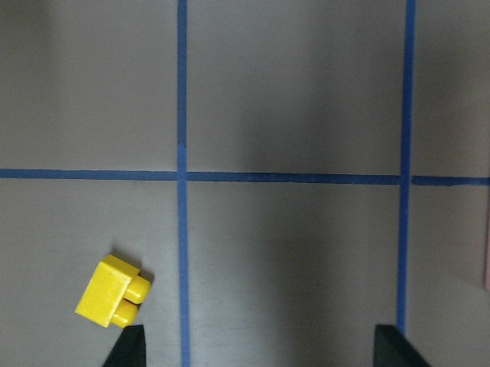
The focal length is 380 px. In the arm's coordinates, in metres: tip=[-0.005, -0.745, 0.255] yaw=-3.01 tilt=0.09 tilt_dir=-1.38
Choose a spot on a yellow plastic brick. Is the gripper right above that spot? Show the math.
Yellow plastic brick: at (114, 292)
Where the gripper would land: (247, 243)
Gap right in the image ~ -0.139 m
Gap up in the image ~ -0.043 m
Image right, in the arm's axes = (cos(yaw), sin(yaw)) = (cos(-3.01), sin(-3.01)) = (-0.991, -0.131)
Image up, in the arm's axes = (-sin(yaw), cos(yaw)) = (0.131, -0.991)
Move = gap right * image right + gap up * image up = -0.139 * (-0.991, -0.131) + (-0.043) * (0.131, -0.991) = (0.132, 0.061) m
New position = tip + move = (-0.005, -0.745) + (0.132, 0.061) = (0.127, -0.684) m
Length of the move = sqrt(0.132**2 + 0.061**2) = 0.145 m
Lined up (within 0.02 m)? 0.145 >= 0.02, so no
